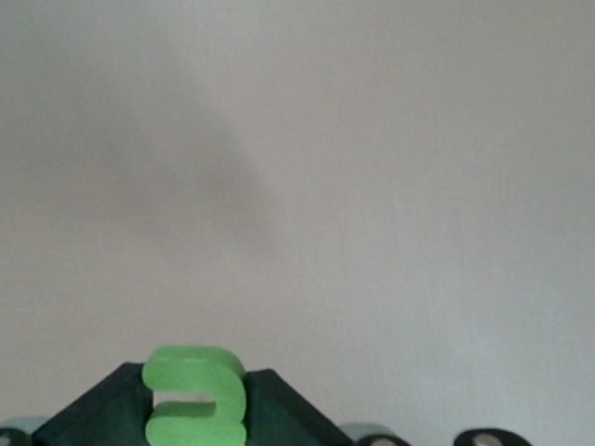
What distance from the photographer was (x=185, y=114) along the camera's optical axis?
0.765 feet

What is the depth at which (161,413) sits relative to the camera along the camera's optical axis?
0.477 ft

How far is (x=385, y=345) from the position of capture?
25.3 centimetres

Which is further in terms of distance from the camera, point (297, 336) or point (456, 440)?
point (297, 336)

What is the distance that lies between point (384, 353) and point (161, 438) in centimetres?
12.6

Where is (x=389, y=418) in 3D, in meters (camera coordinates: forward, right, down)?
(0.257, 0.036, 0.078)

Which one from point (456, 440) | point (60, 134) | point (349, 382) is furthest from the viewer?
point (349, 382)

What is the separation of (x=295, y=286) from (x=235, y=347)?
0.113 ft

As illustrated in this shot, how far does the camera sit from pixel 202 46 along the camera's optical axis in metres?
0.230

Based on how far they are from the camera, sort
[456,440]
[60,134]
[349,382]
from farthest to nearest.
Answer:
[349,382] > [60,134] > [456,440]

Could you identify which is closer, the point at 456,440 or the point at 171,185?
the point at 456,440

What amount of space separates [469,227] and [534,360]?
6.0cm

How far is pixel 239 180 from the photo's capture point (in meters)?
0.239

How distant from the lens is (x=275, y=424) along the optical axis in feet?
0.437

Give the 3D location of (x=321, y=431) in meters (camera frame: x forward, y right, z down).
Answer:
(0.124, 0.004, 0.041)

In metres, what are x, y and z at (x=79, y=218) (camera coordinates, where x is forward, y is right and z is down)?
(0.235, -0.086, -0.002)

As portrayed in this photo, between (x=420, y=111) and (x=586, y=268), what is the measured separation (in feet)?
0.301

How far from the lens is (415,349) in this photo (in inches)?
10.01

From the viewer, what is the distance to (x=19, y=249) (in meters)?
0.234

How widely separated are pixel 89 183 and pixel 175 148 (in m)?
0.037

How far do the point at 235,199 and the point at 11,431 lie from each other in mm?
140

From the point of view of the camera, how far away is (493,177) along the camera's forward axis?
0.248m

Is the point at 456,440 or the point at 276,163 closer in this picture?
the point at 456,440
